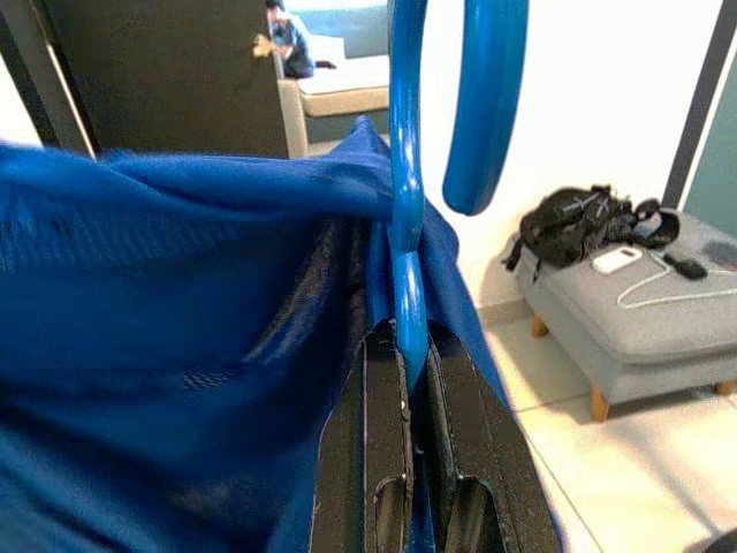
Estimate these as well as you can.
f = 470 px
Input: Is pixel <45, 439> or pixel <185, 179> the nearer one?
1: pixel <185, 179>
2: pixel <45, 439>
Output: 1
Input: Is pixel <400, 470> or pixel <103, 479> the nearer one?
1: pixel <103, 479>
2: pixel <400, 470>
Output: 2
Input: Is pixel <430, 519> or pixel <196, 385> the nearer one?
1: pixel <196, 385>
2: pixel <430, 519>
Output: 2
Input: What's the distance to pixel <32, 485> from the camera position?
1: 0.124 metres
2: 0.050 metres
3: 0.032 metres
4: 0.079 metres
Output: 1
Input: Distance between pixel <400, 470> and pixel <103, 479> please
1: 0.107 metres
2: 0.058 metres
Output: 1
